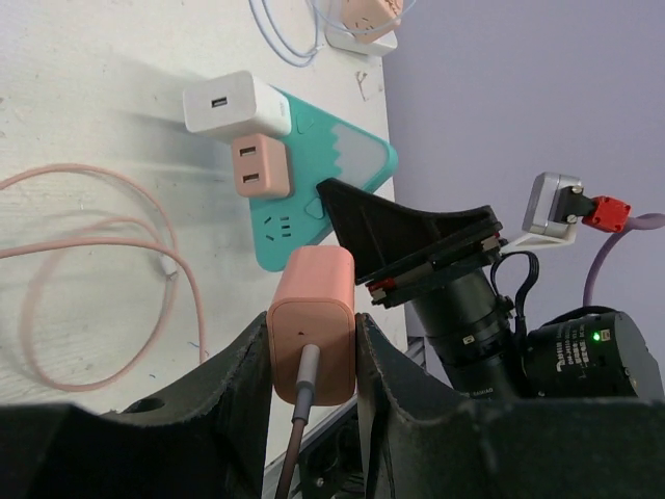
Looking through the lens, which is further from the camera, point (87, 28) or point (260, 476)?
point (87, 28)

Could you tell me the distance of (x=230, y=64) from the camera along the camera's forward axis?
0.374 m

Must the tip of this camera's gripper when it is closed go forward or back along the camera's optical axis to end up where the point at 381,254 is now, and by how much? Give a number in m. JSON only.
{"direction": "forward", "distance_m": 0.127}

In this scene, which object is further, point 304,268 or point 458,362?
point 458,362

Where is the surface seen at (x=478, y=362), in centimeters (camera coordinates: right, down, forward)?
(9.2, 7.2, 26.5)

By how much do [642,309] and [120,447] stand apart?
72.1 centimetres

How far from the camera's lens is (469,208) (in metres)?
0.695

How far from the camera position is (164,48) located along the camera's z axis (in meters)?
0.314

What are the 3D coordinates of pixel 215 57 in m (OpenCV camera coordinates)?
(-0.110, -0.174, 0.359)

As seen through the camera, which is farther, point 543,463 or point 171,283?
point 171,283

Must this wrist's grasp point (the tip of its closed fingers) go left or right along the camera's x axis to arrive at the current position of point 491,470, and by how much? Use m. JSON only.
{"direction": "right", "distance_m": 0.020}

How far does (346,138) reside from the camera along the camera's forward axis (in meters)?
0.290

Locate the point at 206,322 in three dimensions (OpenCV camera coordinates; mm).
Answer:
(-110, 58, 335)

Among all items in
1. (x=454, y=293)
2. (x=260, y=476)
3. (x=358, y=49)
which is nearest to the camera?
(x=260, y=476)

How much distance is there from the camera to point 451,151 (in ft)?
2.298

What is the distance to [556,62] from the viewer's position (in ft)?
2.011

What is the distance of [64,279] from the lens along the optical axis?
24.4cm

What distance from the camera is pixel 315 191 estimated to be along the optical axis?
11.74 inches

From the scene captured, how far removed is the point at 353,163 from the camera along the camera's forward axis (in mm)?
290

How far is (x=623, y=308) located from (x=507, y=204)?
0.754ft

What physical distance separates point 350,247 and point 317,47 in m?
0.328

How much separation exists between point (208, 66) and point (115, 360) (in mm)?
252

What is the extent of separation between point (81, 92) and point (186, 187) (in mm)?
94

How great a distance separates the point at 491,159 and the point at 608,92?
0.597 ft

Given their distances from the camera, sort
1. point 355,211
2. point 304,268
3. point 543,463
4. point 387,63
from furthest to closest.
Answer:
point 387,63
point 355,211
point 304,268
point 543,463

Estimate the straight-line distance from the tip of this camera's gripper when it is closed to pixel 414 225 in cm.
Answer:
14.1

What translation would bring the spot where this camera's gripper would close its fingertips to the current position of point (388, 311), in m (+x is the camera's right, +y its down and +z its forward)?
(0.086, 0.069, 0.499)
